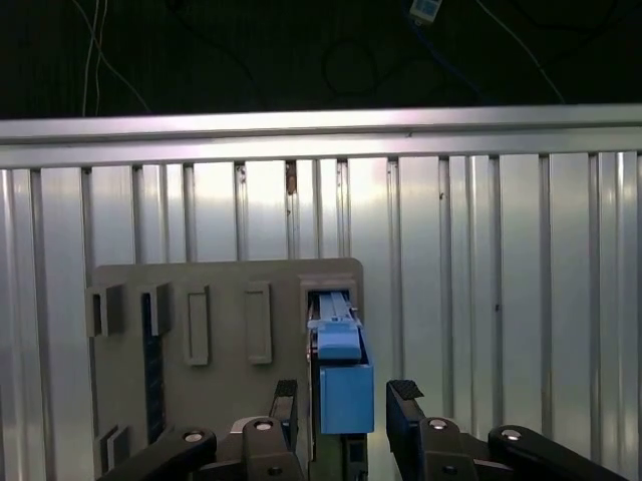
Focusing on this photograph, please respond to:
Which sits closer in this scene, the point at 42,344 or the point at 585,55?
the point at 42,344

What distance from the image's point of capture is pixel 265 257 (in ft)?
1.012

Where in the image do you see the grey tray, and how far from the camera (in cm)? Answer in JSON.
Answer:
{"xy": [222, 292], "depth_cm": 30.1}

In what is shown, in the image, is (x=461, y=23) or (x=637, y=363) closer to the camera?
(x=637, y=363)

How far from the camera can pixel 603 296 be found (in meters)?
0.312

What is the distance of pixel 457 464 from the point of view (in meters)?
0.089

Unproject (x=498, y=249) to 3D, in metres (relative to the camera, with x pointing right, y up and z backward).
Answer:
(0.142, -0.003, -0.313)

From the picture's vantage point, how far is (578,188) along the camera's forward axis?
310 mm

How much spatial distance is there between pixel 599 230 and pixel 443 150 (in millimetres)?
139

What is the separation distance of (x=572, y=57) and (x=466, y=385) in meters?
1.173

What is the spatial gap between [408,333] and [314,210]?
0.396ft

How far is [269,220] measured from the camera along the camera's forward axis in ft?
1.014

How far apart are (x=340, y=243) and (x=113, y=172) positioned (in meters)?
0.184

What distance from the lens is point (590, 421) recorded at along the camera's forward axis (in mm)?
314

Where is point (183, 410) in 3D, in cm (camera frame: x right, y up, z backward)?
(-10.4, -12.7, -30.3)

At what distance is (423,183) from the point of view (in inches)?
12.18

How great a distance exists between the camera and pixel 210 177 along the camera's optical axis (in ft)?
1.010

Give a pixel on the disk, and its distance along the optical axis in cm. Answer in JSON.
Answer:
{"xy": [345, 387], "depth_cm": 15.1}

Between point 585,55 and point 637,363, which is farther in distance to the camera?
point 585,55
